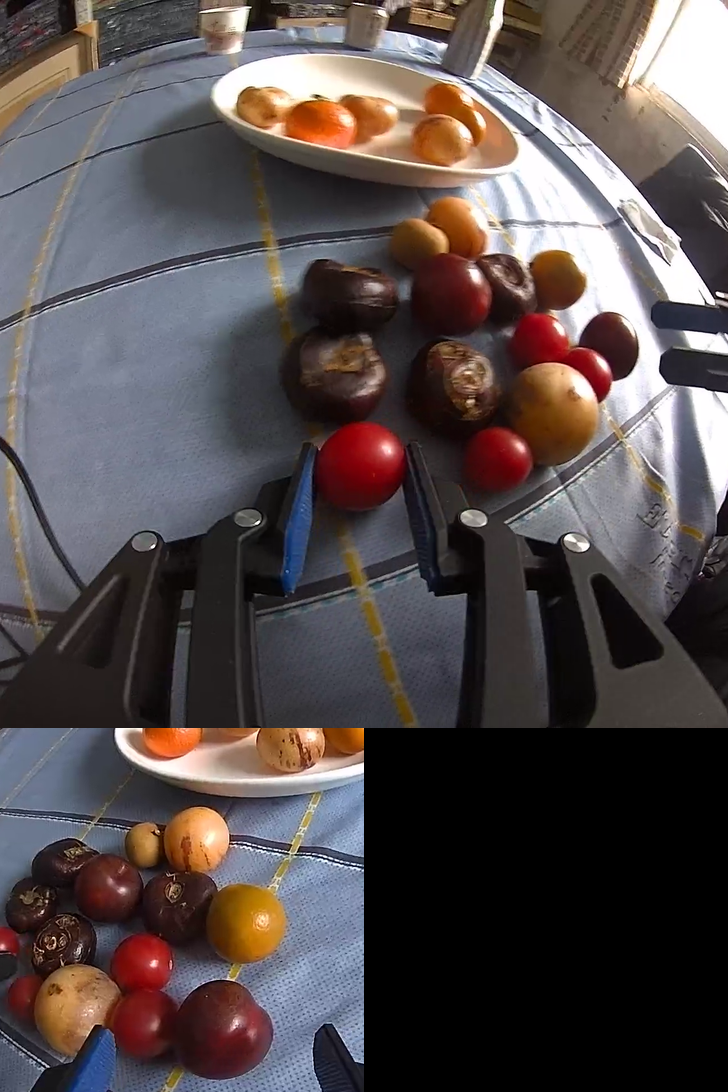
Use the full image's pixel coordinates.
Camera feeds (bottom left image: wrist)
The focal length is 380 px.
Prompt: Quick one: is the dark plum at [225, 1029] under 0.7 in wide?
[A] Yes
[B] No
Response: [B] No

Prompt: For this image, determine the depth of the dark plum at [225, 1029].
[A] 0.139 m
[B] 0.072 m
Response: [A] 0.139 m

